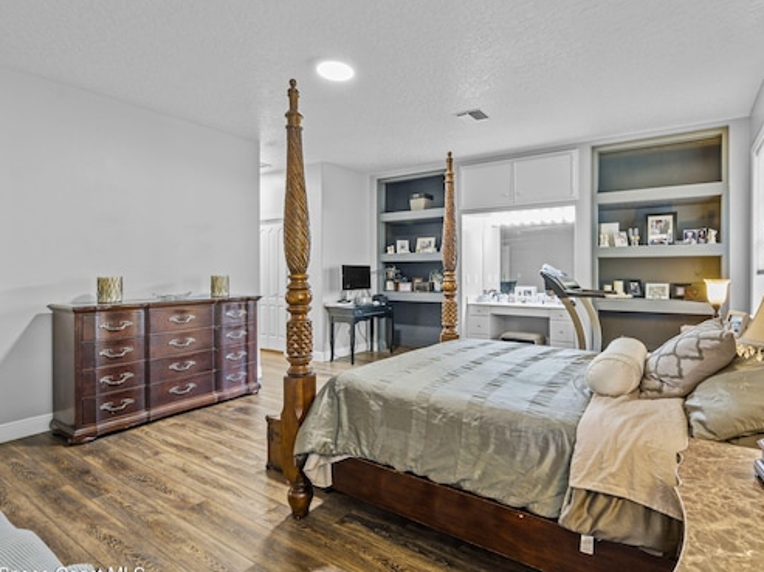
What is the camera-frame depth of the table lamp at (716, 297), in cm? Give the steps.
Edge pixels: (716, 278), (716, 317)
True size across the view ≈ 30.8 cm
Size in the image = 317 - 278 = 39 px
Focal length ≈ 430 px
Depth = focal length · true size / size in the image = 430 · 30.8 / 39 = 339.6 cm
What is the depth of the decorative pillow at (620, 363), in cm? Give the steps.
Edge pixels: (587, 368), (644, 368)
True size across the view ≈ 23.9 cm
Size in the image = 644 - 587 = 57 px
Depth = focal length · true size / size in the image = 430 · 23.9 / 57 = 180.3 cm
